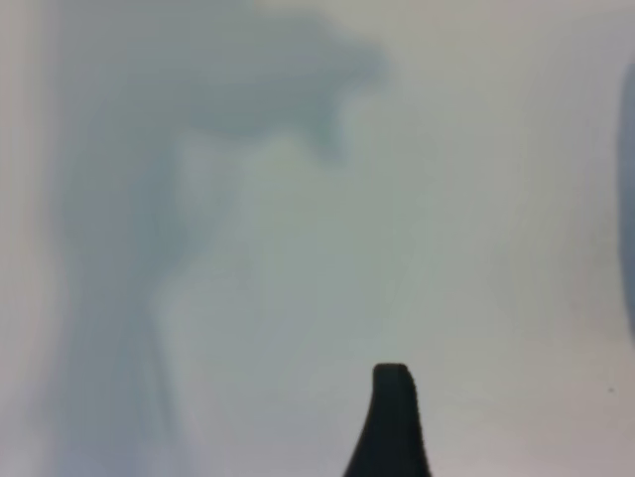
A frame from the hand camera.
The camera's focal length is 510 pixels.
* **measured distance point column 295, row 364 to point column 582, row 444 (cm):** 17
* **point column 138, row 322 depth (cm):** 30
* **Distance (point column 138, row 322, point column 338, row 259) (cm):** 12
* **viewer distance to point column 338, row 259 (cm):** 29
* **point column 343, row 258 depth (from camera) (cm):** 29
